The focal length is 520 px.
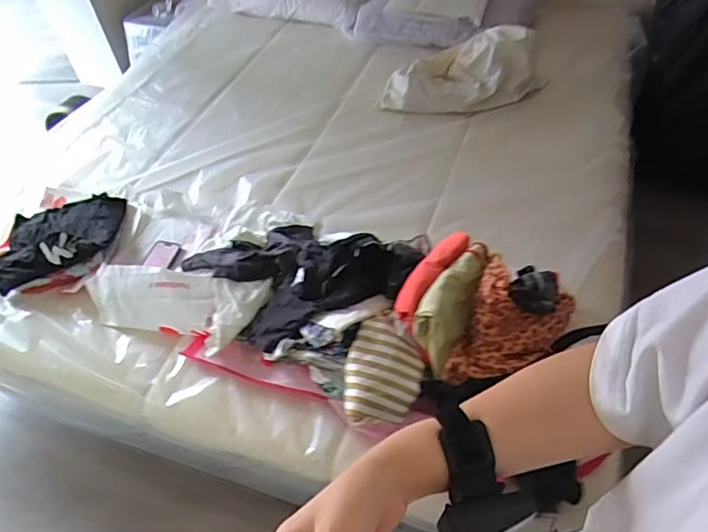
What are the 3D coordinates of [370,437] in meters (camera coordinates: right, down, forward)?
(0.030, 0.320, 0.966)

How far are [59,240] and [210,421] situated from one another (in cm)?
58.1

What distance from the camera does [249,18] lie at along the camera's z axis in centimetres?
221.7

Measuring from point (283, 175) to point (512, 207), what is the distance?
652mm

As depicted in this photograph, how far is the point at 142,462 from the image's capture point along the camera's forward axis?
145.2cm

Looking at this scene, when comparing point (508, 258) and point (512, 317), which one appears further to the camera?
point (508, 258)

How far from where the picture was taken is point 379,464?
1.209 feet

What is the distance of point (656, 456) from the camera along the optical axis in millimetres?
335

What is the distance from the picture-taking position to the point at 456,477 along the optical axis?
0.380m

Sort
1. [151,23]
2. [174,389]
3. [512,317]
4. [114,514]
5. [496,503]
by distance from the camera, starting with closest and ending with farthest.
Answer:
1. [496,503]
2. [512,317]
3. [174,389]
4. [114,514]
5. [151,23]

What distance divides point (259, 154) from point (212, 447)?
3.064 feet

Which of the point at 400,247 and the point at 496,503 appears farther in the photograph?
the point at 400,247

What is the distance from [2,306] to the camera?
1249mm

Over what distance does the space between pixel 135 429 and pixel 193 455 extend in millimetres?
143

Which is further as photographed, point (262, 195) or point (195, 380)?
point (262, 195)

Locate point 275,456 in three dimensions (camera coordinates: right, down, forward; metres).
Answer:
(-0.153, 0.371, 1.008)

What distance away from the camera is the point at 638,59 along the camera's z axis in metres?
1.900

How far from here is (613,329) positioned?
396 mm

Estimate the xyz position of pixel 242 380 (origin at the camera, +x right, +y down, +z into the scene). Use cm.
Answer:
(-22.9, 23.5, 106.5)

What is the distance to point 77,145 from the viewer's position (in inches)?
66.38

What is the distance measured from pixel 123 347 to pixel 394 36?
1.525 meters

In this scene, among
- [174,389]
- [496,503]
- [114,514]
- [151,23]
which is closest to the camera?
[496,503]

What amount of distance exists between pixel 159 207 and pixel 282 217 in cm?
39.0
